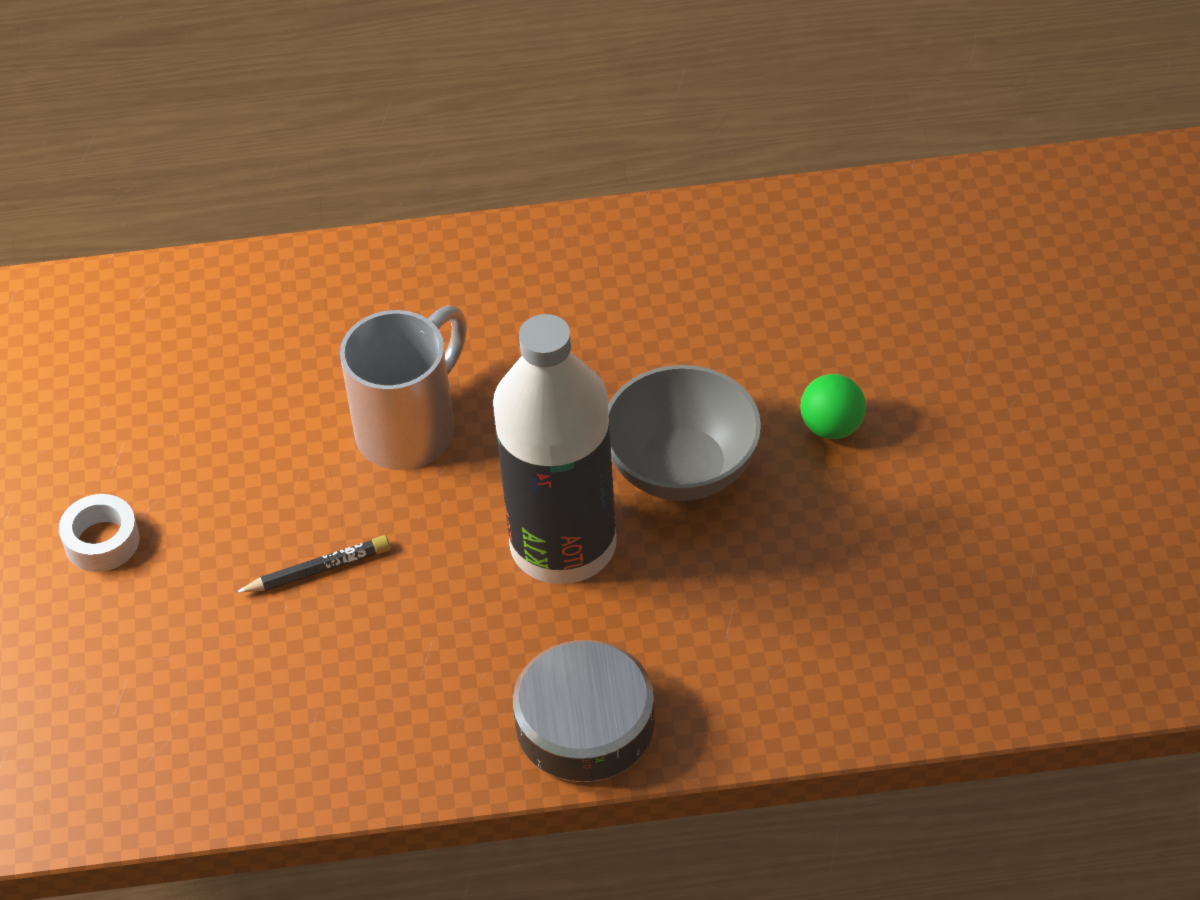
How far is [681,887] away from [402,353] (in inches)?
28.75

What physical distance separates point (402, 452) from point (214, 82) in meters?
1.316

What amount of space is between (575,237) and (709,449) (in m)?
0.217

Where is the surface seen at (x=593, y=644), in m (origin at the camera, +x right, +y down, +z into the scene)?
(-0.004, 0.119, 1.673)

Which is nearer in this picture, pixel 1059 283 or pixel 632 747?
pixel 632 747

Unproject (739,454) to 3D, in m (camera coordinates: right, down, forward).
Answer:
(0.091, 0.003, 1.787)

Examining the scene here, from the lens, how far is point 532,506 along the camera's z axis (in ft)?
5.537

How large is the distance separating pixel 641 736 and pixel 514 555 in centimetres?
17.2

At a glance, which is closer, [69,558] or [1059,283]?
[69,558]

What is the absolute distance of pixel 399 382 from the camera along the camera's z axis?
1.838 metres

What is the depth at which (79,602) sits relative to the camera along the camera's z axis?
1.753m

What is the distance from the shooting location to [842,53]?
2997 mm

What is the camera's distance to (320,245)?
193.9 centimetres

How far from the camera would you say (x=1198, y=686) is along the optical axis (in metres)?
1.677

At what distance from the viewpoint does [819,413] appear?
1782mm

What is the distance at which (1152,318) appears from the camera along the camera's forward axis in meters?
1.863

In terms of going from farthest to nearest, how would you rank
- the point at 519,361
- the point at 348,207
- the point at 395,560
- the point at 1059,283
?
the point at 348,207 > the point at 1059,283 > the point at 395,560 > the point at 519,361

